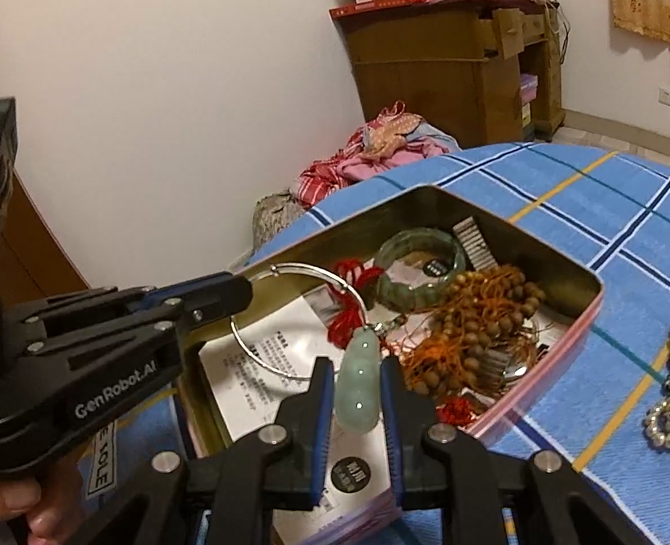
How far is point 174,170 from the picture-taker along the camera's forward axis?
97.6 cm

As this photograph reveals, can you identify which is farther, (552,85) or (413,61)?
(552,85)

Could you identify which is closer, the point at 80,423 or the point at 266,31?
the point at 80,423

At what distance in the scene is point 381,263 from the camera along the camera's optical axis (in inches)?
9.31

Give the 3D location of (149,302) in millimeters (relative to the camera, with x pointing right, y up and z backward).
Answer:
(-82, -13, -139)

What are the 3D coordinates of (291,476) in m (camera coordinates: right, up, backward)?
(-0.010, -0.045, -0.068)

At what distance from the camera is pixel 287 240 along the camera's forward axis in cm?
30.2

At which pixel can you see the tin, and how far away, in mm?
(544, 255), 169 mm

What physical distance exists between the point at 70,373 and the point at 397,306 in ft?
0.601

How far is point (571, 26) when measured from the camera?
124.4 centimetres

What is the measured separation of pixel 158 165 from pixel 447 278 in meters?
1.008

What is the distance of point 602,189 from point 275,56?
1.126 metres

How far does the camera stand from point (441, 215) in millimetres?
237

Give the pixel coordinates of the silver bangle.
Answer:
(299, 323)

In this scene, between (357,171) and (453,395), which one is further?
(357,171)

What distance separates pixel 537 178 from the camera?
282mm

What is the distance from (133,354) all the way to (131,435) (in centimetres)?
13.5

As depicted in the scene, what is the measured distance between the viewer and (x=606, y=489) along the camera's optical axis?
9.9 cm

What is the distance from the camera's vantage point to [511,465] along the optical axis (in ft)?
0.219
